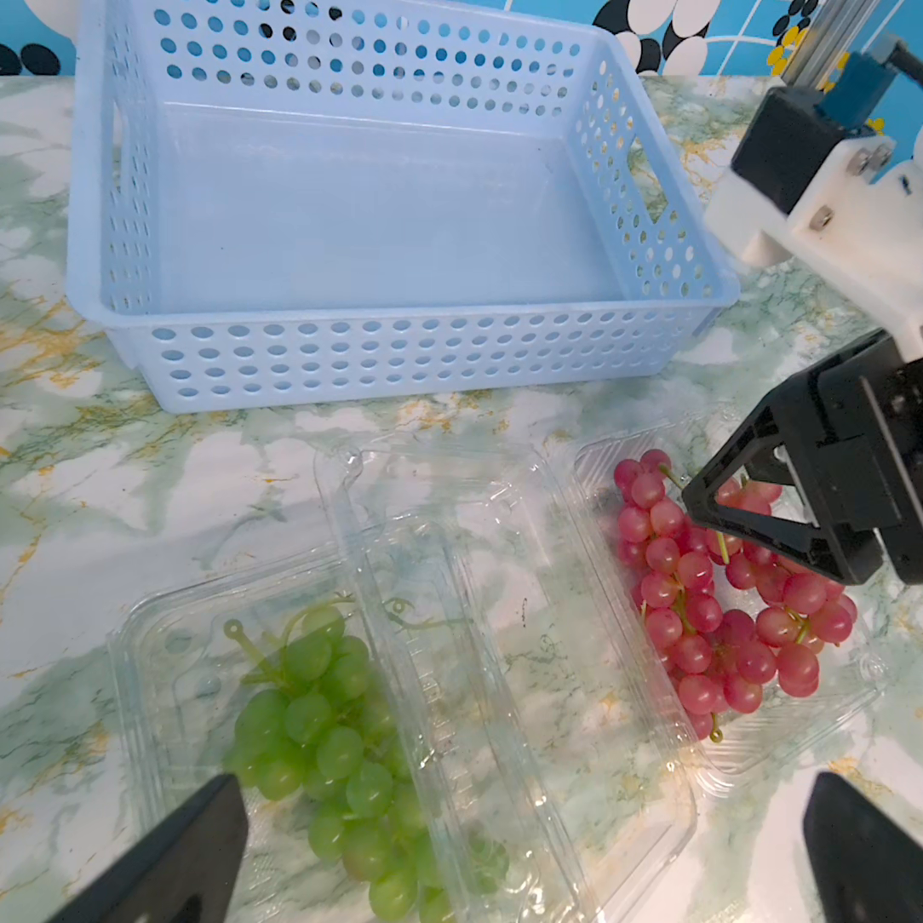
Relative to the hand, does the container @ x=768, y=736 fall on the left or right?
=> right
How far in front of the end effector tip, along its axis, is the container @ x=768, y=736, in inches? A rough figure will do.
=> Estimated 6 inches.
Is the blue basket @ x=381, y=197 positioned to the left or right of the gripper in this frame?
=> Left, no doubt.
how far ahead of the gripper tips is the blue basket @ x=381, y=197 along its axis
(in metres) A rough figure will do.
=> About 0.39 metres along the axis.
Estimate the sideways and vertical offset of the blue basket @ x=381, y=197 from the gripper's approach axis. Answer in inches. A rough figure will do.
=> It's 4 inches to the left and 3 inches up.
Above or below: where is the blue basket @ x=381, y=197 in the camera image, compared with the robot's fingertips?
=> In the camera image, the blue basket @ x=381, y=197 is above the robot's fingertips.
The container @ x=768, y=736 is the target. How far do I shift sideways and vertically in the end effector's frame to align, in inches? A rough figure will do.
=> In the end effector's frame, pointing the fingers straight at the container @ x=768, y=736 calls for a shift of 6 inches to the right and 7 inches down.
